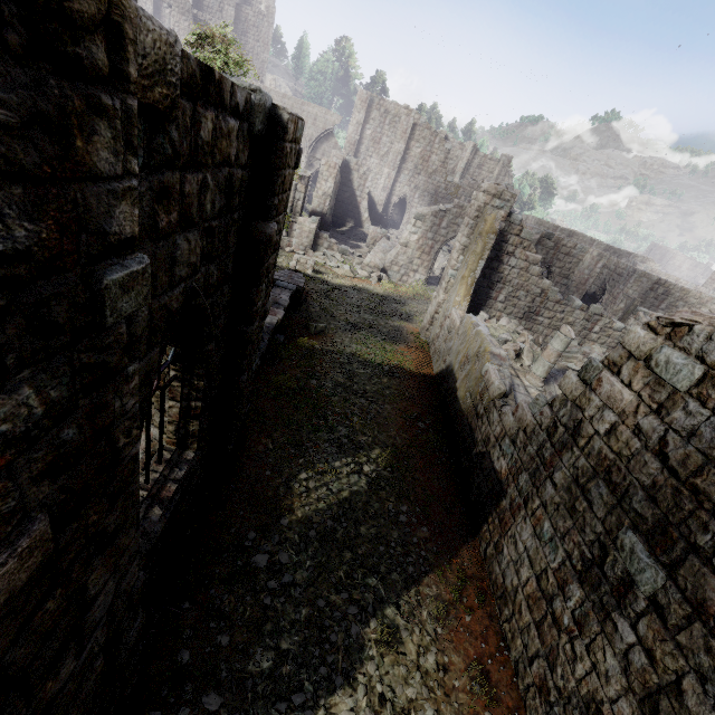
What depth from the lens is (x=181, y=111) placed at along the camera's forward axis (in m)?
2.54

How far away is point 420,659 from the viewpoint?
18.3 feet

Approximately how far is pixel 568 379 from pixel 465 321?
6.42m

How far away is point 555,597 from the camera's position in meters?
5.48

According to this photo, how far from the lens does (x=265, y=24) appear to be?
158ft

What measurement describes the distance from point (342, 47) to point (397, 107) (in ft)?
139

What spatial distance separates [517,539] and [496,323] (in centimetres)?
1073

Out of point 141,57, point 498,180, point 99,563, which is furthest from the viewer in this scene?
point 498,180

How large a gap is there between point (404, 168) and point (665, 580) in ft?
141

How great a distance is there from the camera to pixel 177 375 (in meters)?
4.90

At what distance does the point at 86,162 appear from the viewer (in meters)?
1.34

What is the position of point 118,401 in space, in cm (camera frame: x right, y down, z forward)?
(-136, 25, 204)

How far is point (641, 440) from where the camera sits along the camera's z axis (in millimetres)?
4863

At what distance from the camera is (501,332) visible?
1517 centimetres

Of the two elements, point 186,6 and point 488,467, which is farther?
point 186,6

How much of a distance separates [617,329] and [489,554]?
14716 millimetres

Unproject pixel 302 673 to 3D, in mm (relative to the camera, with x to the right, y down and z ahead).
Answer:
(-757, 4318, 4891)

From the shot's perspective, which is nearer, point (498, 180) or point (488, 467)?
point (488, 467)

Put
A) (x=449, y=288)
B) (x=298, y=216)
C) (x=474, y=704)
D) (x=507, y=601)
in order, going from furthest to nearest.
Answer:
(x=298, y=216), (x=449, y=288), (x=507, y=601), (x=474, y=704)

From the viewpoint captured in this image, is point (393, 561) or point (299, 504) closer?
point (393, 561)

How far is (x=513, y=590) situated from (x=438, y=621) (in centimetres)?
147

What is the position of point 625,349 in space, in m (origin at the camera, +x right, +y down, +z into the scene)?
(4.27, -0.13, 5.70)

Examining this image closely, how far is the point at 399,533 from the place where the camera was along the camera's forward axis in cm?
751
